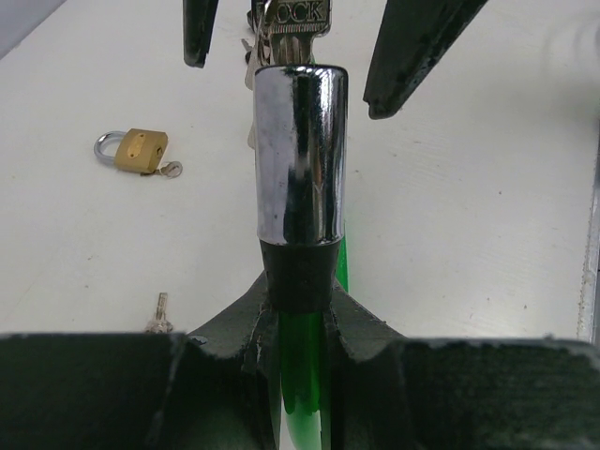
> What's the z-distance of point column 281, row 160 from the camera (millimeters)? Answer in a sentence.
The distance between the lens and point column 281, row 160 is 80 millimeters.
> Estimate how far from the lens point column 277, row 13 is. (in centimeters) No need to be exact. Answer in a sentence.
Point column 277, row 13 lies at roughly 8 centimeters from the camera.
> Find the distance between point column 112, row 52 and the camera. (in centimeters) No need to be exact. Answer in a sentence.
The range from the camera to point column 112, row 52 is 46 centimeters.
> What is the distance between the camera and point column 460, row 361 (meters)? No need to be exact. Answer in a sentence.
Point column 460, row 361 sits 0.03 meters from the camera.
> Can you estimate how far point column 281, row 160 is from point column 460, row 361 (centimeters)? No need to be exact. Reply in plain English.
Straight-line distance, point column 460, row 361 to point column 281, row 160: 6 centimeters.
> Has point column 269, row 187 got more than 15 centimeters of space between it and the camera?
No
